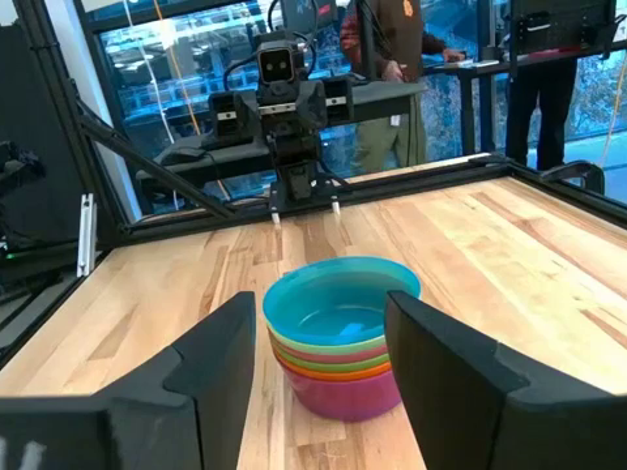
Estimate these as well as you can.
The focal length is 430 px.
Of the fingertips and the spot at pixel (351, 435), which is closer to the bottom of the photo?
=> The spot at pixel (351, 435) is closer to the bottom edge than the fingertips.
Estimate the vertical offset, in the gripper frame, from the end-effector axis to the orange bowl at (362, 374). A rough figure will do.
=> The gripper should go 12 centimetres down.
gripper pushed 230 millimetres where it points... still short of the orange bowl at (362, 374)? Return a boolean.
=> false
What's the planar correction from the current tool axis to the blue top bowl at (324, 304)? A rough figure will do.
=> Shift 2 centimetres right and 13 centimetres down.
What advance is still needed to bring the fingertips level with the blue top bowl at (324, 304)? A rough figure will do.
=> I'd say 22 centimetres.
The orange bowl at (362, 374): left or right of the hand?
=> My answer: right.
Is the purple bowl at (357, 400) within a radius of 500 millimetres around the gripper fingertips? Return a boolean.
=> true
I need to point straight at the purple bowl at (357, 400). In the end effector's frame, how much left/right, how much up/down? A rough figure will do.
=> Shift 4 centimetres right and 15 centimetres down.
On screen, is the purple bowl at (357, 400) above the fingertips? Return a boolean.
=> False.
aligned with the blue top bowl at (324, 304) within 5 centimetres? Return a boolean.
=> false
